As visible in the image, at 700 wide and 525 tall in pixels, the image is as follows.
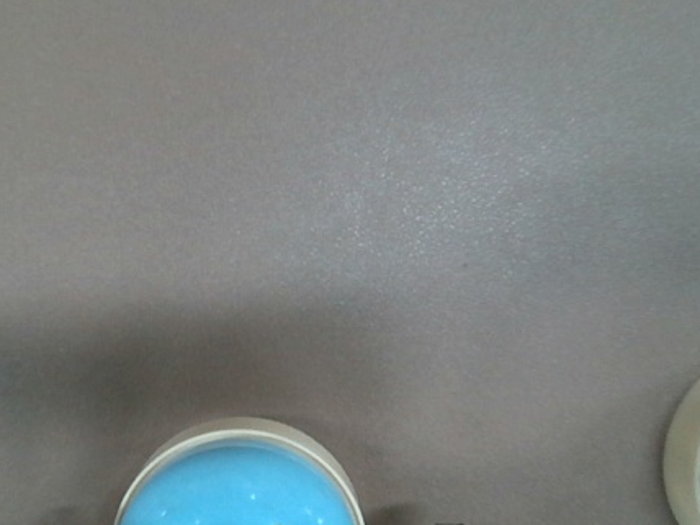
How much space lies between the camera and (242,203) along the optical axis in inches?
6.38

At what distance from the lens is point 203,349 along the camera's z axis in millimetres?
160

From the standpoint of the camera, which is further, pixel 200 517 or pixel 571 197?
pixel 571 197

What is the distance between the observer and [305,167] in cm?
16.4

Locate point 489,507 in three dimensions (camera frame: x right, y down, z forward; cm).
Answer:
(3.7, 6.5, 16.7)

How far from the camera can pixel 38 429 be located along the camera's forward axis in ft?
0.51

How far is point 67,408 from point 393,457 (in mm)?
86

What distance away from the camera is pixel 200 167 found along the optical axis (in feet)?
0.53

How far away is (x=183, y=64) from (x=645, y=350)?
141 millimetres

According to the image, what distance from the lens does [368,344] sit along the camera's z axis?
16.5 cm

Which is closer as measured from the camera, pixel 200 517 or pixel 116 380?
pixel 200 517

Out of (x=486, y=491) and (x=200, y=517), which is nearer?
(x=200, y=517)

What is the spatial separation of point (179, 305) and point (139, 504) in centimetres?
5.1

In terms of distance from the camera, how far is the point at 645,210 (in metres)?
0.17

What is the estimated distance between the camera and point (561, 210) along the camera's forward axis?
0.17m

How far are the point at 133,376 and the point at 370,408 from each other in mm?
62

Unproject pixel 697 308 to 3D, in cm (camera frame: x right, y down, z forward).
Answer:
(9.1, 1.2, 17.4)

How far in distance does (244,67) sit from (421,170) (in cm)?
5.2

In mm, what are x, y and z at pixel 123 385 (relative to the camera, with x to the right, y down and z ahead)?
(-59, 32, 157)

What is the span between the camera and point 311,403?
0.534ft

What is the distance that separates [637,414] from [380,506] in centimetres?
7.2
